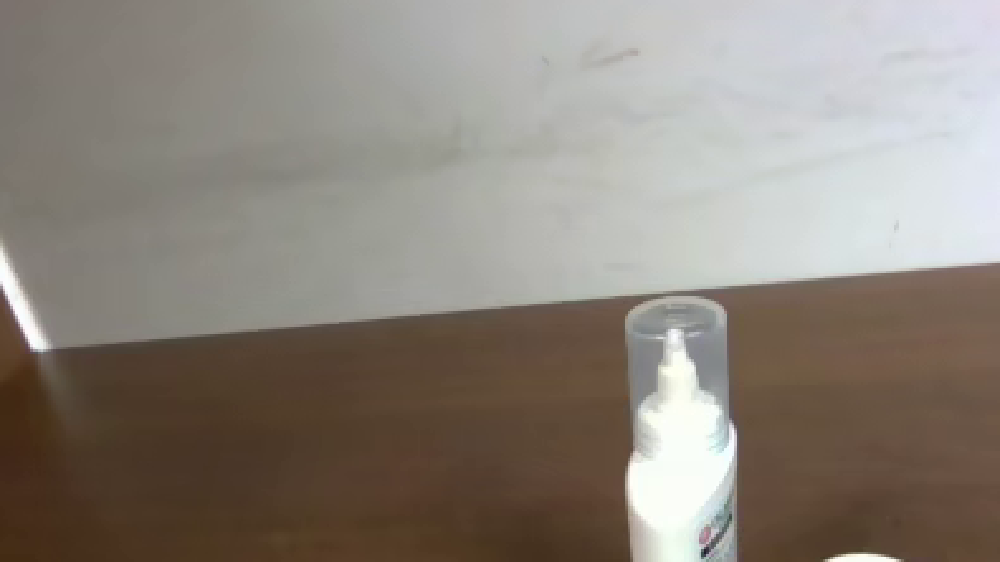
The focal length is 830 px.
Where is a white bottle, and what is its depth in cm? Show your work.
Position in the image: (684, 459)
Endpoints: (629, 505), (735, 504)
Size in the image = sqrt((735 - 629)^2 + (505 - 504)^2) = 106 px
Physical size ≈ 3.4 cm
Distance = focal length * physical size / size in the image = 830 * 3.4 / 106 = 26.6 cm
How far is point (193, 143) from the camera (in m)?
0.630
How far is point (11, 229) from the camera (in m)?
0.696
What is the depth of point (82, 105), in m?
0.629
